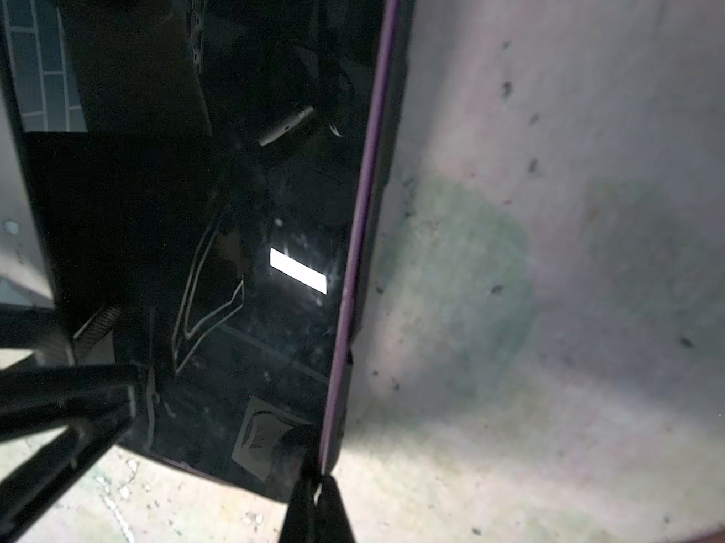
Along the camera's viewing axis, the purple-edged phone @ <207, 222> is 8 centimeters out.
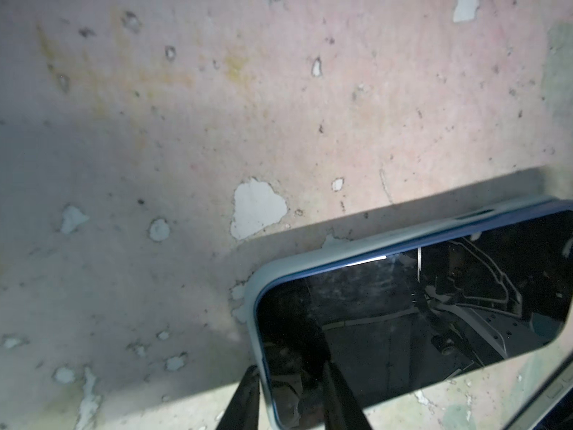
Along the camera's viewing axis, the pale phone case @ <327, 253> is 8 centimeters out.
